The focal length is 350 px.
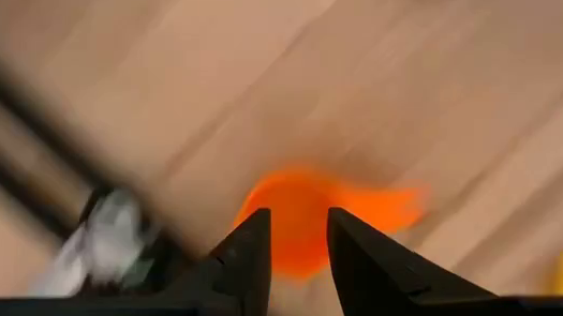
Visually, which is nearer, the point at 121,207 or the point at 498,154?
the point at 121,207

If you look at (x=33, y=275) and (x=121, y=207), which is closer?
(x=121, y=207)

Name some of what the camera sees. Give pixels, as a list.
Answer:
- orange cup (300,223)

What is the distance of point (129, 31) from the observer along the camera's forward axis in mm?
279

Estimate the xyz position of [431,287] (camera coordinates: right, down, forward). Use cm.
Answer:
(2.5, 2.2, 5.9)

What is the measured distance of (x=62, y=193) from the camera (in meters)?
0.292

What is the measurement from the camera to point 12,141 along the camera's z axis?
11.14 inches

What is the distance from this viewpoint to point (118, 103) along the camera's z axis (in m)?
0.290

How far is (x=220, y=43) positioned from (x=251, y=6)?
38mm

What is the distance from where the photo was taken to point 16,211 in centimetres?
29.3

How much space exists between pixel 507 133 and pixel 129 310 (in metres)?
0.336

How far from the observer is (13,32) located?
27.8 cm

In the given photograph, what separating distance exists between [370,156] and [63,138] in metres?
0.263

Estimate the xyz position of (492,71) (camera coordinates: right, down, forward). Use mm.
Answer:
(172, -71, 287)

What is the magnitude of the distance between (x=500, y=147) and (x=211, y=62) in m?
0.254

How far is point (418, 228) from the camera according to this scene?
0.314 meters

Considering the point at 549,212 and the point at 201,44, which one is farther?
the point at 549,212

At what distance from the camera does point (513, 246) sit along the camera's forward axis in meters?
0.318
